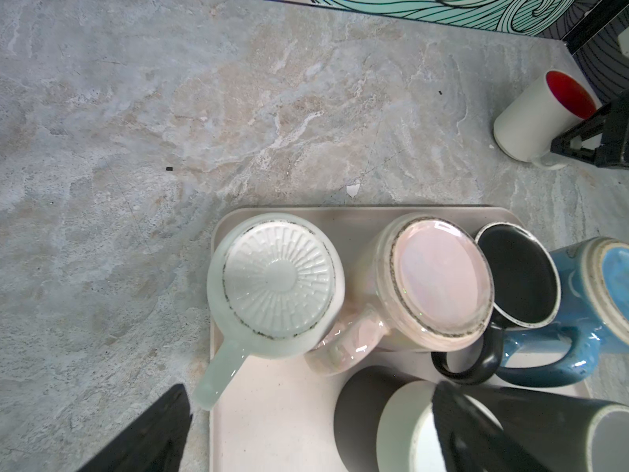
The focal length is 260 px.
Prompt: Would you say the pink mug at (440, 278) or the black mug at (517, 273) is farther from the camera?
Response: black mug

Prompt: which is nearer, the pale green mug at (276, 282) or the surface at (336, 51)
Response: pale green mug at (276, 282)

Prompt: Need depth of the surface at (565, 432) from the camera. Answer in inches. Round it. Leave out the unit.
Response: 6

